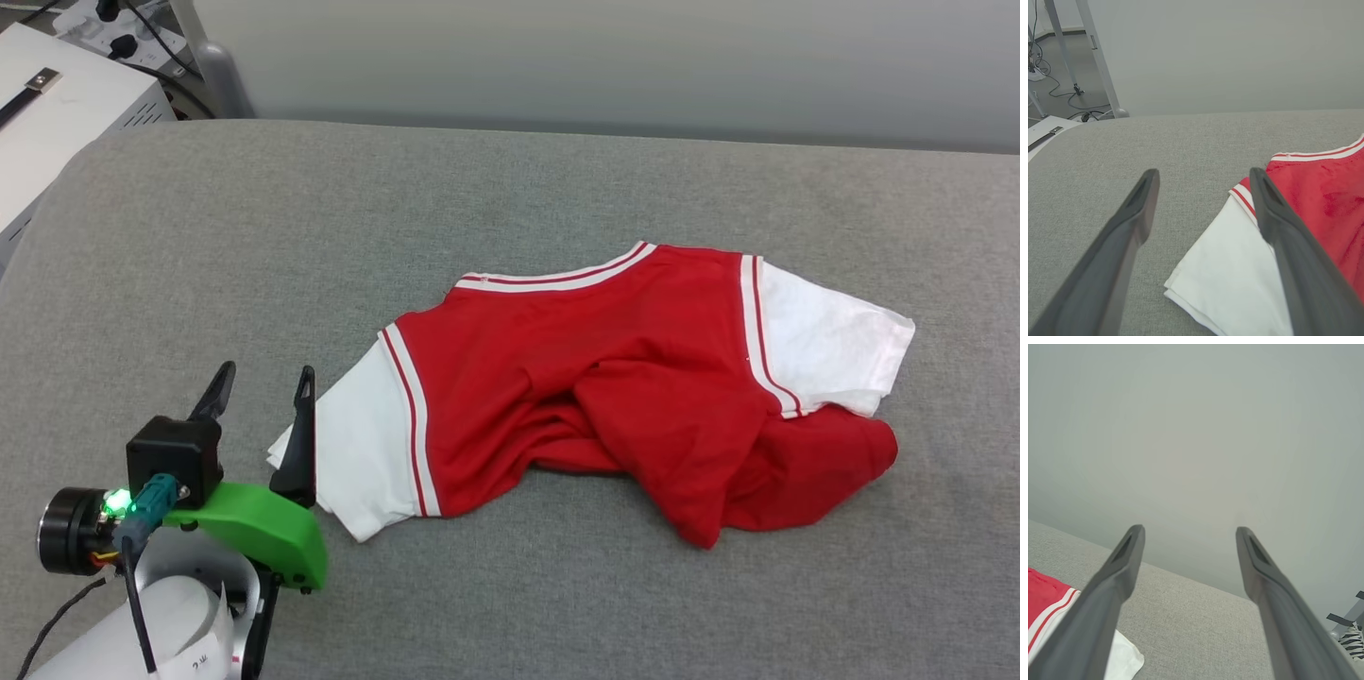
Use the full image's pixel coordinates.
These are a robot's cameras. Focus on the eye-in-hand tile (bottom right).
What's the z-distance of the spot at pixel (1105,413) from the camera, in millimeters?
484 mm
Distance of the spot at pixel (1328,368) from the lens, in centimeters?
40.0 cm
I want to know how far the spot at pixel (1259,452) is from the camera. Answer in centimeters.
46.5 cm
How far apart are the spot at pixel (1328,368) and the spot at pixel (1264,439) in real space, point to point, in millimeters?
154 mm
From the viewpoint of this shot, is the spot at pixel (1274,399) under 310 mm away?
No
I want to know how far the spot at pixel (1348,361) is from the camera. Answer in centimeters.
39.3 cm
